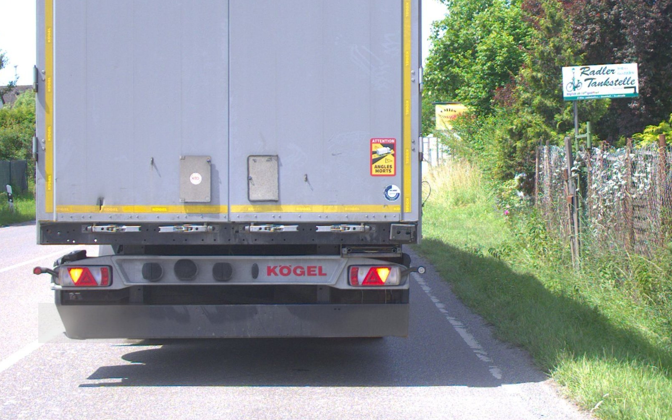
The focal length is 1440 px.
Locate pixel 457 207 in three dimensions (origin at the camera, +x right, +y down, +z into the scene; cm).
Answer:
(331, -6, 3921)

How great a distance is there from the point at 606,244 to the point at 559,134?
22.1ft

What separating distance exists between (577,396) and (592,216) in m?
10.3

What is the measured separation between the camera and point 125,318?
9577 mm

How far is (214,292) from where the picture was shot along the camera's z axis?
10499mm

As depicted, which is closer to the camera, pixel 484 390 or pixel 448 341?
pixel 484 390

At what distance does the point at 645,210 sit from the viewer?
15.4 m

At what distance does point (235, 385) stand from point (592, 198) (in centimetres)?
1034

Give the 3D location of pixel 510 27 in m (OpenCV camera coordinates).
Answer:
(5.91, -6.18, 48.83)

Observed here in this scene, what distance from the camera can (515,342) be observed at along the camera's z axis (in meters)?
11.9

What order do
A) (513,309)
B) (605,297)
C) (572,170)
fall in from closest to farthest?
(513,309) < (605,297) < (572,170)

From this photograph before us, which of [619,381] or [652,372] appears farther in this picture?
[652,372]

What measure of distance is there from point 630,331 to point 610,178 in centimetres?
455

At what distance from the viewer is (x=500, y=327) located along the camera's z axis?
1314 centimetres

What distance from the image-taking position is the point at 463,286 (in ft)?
56.7

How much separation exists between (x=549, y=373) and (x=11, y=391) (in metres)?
3.73

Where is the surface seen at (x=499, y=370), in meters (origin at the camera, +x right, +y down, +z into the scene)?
(1.21, 1.18, 10.63)

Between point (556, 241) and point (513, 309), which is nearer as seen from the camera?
point (513, 309)

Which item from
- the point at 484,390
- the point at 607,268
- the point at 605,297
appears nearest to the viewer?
the point at 484,390

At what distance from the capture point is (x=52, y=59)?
9.32m

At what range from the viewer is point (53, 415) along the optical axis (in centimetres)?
875

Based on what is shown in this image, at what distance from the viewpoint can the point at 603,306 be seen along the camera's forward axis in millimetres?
14783

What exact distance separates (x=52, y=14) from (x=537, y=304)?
632cm
